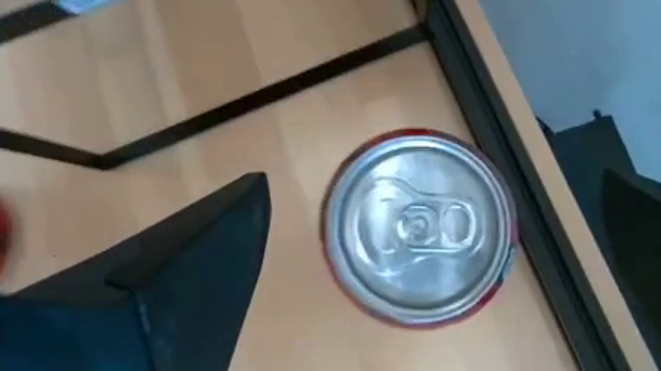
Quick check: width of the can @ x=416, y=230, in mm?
The can @ x=416, y=230: about 58mm.
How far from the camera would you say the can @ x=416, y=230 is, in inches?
I'd estimate 5.6in.
